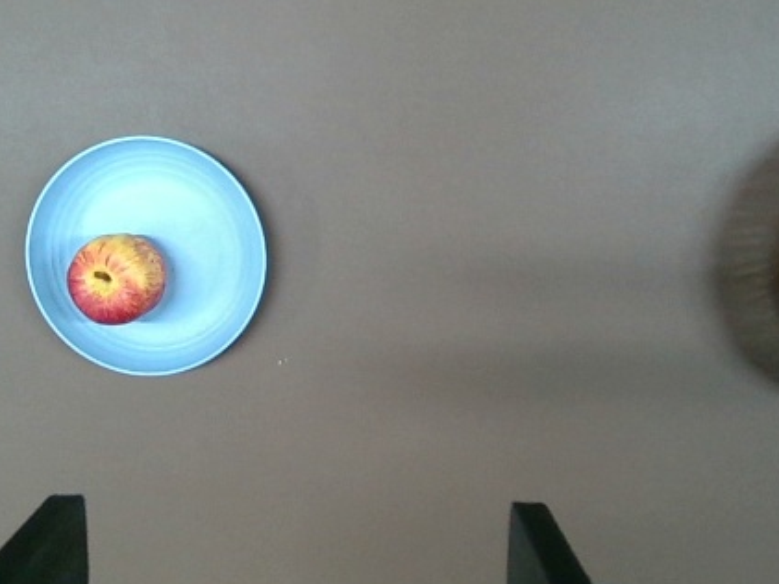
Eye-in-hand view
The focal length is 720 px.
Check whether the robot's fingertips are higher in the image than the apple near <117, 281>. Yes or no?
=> No.
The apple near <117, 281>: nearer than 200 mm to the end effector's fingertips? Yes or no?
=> No.
